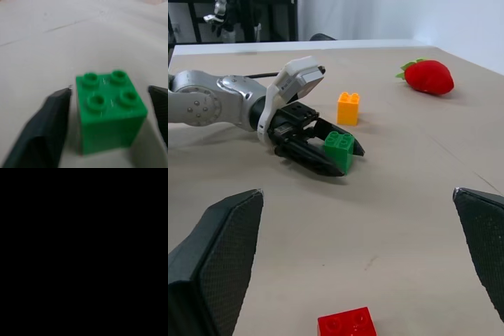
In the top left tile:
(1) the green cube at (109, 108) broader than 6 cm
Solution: no
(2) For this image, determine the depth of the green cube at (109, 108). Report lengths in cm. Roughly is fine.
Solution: It's 7 cm away.
